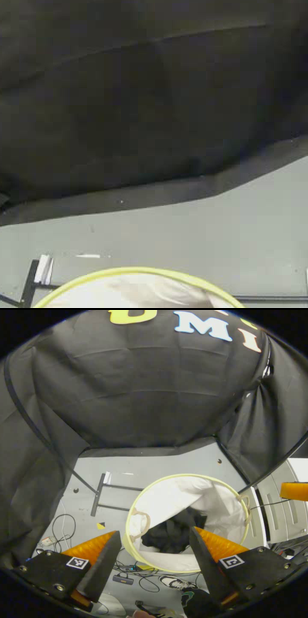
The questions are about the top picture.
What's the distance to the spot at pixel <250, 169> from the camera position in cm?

Roughly 101.0cm from the viewpoint.

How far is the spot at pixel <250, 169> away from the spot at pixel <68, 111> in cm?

Approximately 55.8cm.

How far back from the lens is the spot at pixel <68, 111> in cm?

Approximately 86.0cm.

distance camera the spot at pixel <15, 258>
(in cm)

Its depth is about 96.4cm.

